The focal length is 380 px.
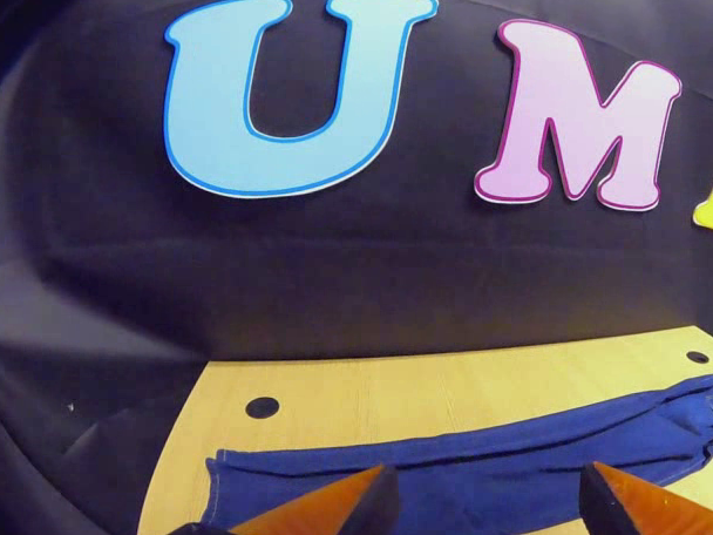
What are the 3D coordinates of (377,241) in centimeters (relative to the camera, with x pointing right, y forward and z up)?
(2.7, 50.6, 4.0)

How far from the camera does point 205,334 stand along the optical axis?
58.3 centimetres

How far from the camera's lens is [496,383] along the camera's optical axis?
1.796 ft

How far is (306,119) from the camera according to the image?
1.366 ft

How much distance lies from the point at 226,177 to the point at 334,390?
378 mm

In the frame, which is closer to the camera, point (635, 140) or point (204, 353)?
point (635, 140)

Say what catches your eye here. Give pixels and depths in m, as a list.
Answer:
- cuffs (229,478): 0.382 m

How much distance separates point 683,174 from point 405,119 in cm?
48.5

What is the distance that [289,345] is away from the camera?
0.603 meters

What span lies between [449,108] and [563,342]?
529 mm

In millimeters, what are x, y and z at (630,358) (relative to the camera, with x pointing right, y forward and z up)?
(523, 566, -201)

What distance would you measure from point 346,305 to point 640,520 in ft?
1.666

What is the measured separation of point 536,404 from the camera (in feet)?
1.596

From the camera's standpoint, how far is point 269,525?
3.75 inches

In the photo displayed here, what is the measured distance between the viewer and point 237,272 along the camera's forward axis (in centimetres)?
52.2

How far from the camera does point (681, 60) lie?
34.8cm

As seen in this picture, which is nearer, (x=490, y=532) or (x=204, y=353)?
(x=490, y=532)

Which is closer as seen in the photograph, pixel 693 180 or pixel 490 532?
pixel 490 532
